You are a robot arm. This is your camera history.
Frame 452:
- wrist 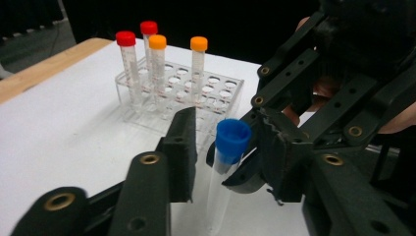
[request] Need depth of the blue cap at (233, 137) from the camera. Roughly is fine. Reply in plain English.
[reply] I'd say 0.10 m.
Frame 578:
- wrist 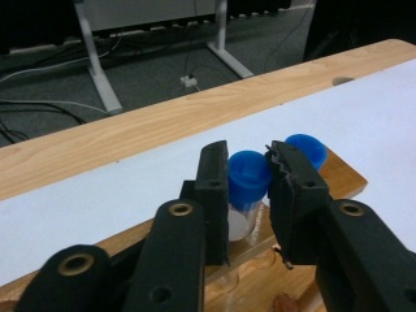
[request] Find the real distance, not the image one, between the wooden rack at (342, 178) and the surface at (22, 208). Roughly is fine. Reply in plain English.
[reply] They're about 0.23 m apart.
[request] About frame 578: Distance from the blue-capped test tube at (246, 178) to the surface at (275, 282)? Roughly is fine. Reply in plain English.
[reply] About 0.11 m.
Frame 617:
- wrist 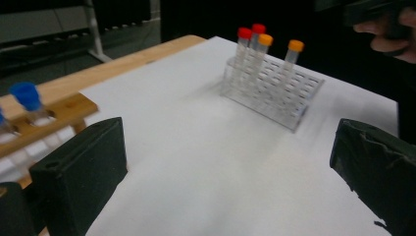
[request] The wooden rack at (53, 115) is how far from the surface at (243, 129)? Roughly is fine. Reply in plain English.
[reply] The distance is about 0.25 m.
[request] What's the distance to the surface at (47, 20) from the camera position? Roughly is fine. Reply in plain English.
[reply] 1.37 m or so.
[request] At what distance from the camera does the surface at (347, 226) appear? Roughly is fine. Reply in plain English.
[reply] About 0.24 m.
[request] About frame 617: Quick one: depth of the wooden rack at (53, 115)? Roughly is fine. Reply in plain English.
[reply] About 0.20 m from the camera.
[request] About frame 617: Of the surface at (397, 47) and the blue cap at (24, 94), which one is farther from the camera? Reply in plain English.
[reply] The surface at (397, 47) is the more distant one.
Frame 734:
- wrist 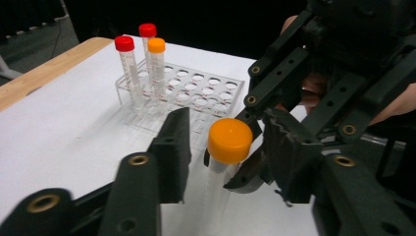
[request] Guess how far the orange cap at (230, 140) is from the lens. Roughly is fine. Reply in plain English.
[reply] About 0.10 m from the camera.
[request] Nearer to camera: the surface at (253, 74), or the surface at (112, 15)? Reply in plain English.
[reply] That's the surface at (253, 74).
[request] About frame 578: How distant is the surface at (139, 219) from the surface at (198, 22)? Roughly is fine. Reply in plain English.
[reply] Estimated: 2.09 m.
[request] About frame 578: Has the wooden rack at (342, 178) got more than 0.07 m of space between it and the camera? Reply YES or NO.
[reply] YES.
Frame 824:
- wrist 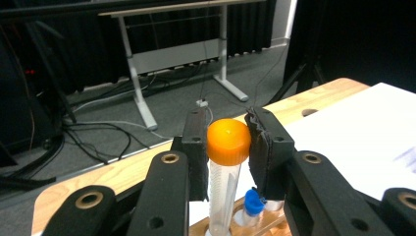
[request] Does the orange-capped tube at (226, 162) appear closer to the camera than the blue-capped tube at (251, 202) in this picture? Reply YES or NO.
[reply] YES.
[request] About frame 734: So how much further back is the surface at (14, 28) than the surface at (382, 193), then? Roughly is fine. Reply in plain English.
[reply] Around 1.70 m deeper.
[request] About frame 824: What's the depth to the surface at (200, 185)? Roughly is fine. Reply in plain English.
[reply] Its depth is about 0.08 m.
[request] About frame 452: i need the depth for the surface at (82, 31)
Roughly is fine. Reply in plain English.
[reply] 1.28 m.
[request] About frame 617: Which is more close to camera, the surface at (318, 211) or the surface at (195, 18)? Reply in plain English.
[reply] Going with the surface at (318, 211).
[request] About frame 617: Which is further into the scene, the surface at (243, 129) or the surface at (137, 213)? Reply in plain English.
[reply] The surface at (243, 129), it's more distant.
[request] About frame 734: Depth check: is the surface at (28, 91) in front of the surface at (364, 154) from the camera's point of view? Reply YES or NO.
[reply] YES.
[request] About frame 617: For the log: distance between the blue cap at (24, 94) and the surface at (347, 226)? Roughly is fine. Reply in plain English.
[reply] About 0.34 m.
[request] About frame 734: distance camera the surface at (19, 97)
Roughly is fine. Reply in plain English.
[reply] The surface at (19, 97) sits about 0.38 m away.
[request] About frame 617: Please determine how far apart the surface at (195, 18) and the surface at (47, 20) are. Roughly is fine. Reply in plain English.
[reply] Somewhere around 0.95 m.
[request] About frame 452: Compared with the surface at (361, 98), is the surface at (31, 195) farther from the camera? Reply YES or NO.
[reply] YES.
